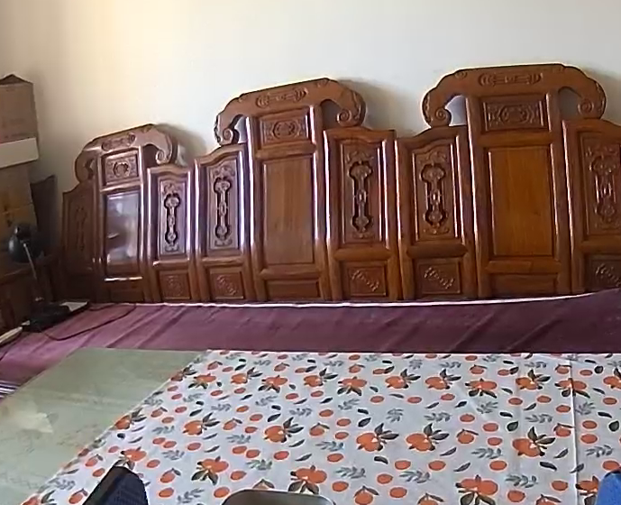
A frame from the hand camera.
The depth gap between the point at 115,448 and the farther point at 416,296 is 81 cm.
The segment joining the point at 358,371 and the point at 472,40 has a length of 109 cm.
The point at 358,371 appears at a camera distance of 92 cm.
